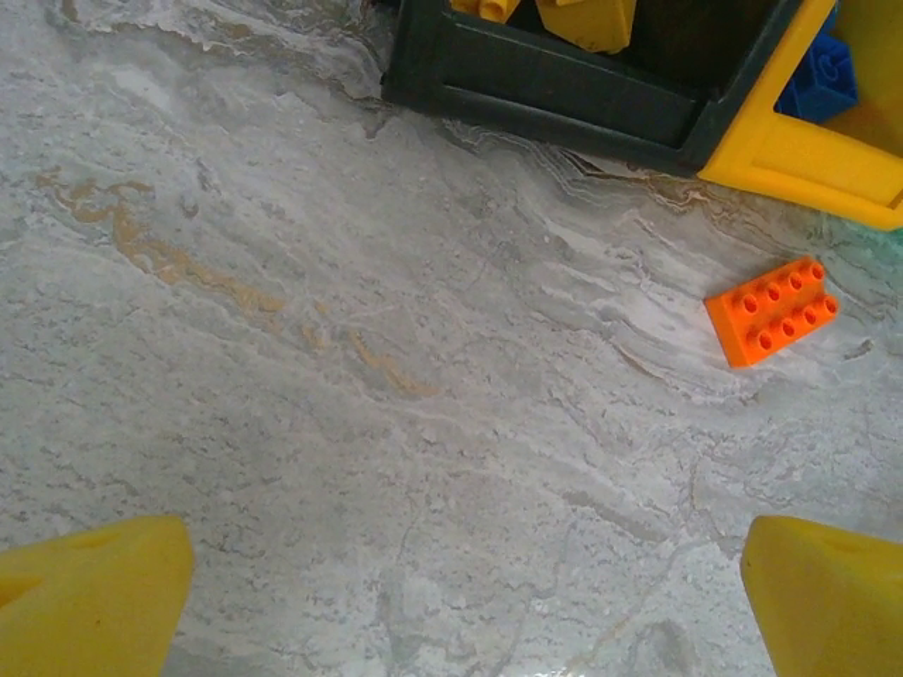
Q1. Swinging the camera left or right would put the yellow-orange container at pixel x=838, y=168 farther from the centre of view. Which is it?
A1. left

Q2. After a horizontal flip (left swapped with right), which half of the image would the part of the black bin at pixel x=656, y=105 be in, right or left?
A2. left

